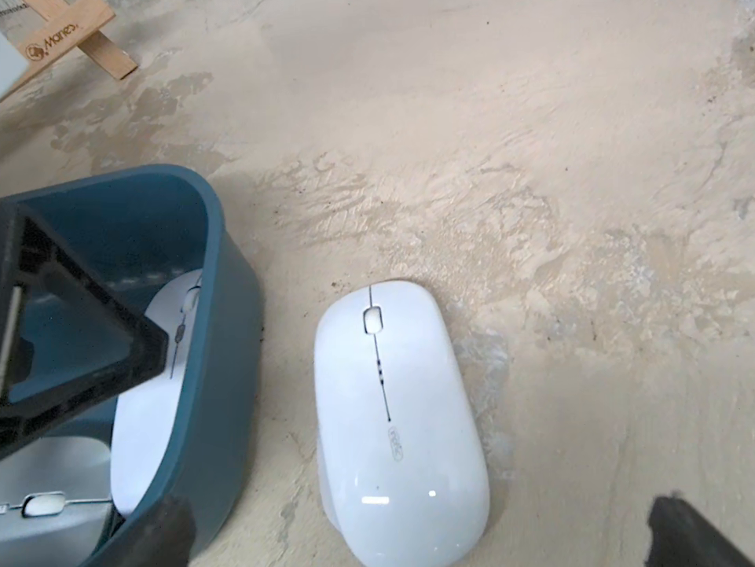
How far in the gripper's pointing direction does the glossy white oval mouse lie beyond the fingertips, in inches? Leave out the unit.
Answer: 3.2
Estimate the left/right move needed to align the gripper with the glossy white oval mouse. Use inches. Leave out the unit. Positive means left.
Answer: 0.4
